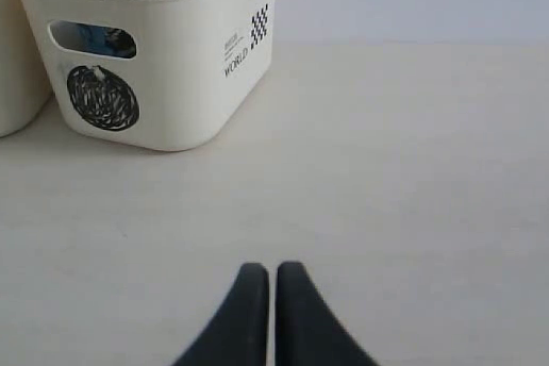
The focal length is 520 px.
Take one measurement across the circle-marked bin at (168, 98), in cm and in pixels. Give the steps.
True size ≈ 23.1 cm
Edge pixels: (36, 38), (271, 38)
Apparent size = 271 - 36 = 235 px
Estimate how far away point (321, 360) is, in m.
0.077
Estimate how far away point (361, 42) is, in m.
0.665
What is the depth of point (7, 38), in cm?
44.9
